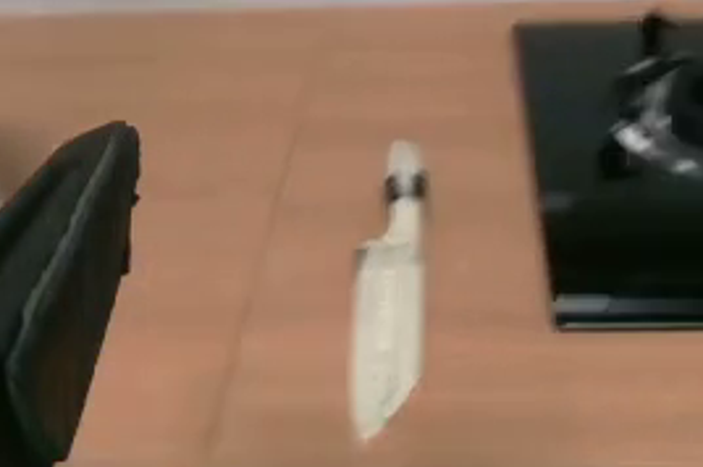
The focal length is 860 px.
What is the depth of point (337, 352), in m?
0.528
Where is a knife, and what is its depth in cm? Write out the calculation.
Location: (389, 308)
Endpoints: (355, 289), (423, 292)
Size in pixels = sqrt((423 - 355)^2 + (292 - 289)^2) = 68 px
Physical size: about 4.5 cm
Depth = focal length * physical size / size in pixels = 860 * 4.5 / 68 = 56.9 cm
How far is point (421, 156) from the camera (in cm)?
69.8
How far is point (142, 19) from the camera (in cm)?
93.4
